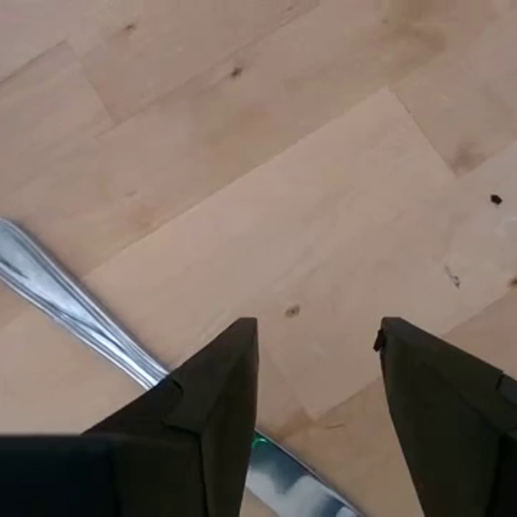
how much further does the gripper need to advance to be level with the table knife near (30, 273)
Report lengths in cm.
About 7.1 cm.
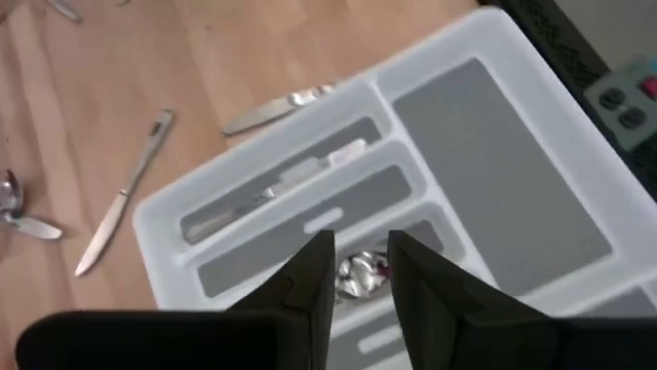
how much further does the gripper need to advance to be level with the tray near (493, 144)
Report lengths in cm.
About 20.1 cm.
